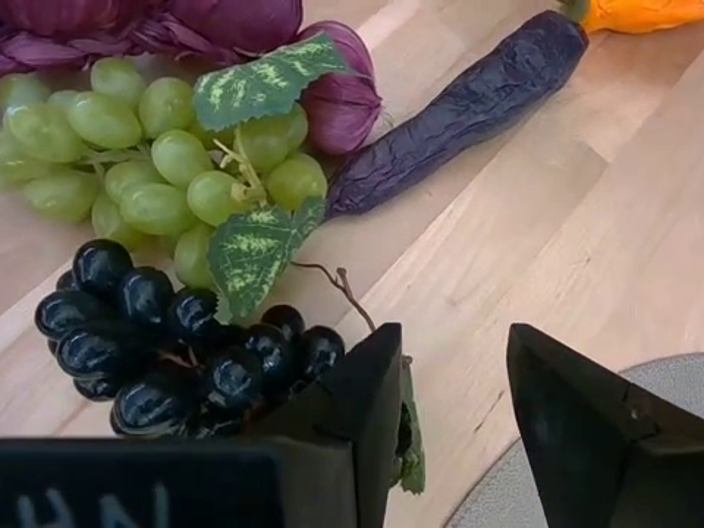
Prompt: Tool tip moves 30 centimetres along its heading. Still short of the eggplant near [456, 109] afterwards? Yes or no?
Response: no

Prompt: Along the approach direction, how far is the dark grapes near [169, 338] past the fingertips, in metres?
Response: ~0.053 metres

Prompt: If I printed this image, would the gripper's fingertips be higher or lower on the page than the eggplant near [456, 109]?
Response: lower

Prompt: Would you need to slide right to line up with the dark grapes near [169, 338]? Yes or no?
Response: no

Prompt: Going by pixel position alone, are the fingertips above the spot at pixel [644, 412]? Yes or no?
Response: yes

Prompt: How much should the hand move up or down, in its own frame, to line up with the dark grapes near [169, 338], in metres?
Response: 0.025 metres down

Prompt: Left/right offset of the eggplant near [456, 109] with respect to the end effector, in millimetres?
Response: 13 millimetres to the right

